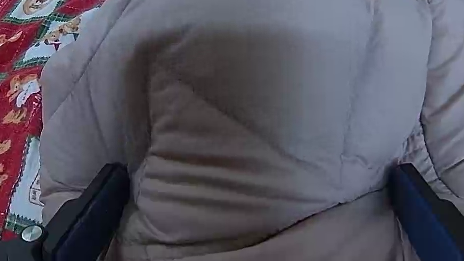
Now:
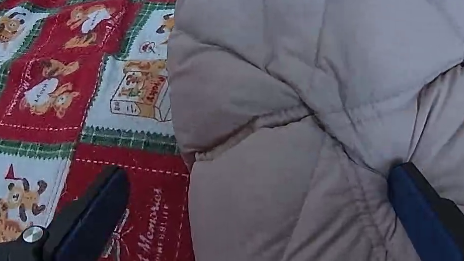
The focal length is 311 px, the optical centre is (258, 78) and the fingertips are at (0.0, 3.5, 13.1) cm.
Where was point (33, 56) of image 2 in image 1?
out of view
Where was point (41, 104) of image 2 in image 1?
out of view
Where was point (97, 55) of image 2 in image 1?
[23, 135]
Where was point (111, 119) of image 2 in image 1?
[29, 209]
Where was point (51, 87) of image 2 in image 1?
out of view
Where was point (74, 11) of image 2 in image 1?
[13, 81]
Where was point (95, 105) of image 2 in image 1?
[18, 191]
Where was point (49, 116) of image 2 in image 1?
out of view
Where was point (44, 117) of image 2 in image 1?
out of view
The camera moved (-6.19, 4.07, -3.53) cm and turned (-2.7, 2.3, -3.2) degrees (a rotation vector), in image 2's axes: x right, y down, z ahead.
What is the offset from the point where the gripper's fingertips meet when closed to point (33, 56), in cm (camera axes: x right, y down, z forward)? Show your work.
Same point in image 1: out of view, so can't triangulate
Depth ≈ 20.3 cm
Right of the camera ≈ -18.2 cm
Down from the camera ≈ -1.8 cm
From the fingertips = (right, down, depth) − fingertips = (-18.2, -1.8, 20.3) − (0.0, 3.5, 13.1) = (-18.2, -5.3, 7.2) cm
Between the fingers? no
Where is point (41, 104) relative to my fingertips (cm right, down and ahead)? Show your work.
Same point in image 1: out of view, so can't triangulate
Depth ≈ 17.4 cm
Right of the camera ≈ -14.8 cm
Down from the camera ≈ 1.8 cm
From the fingertips = (right, down, depth) − fingertips = (-14.8, 1.8, 17.4) − (0.0, 3.5, 13.1) = (-14.8, -1.7, 4.3) cm
Between the fingers? no
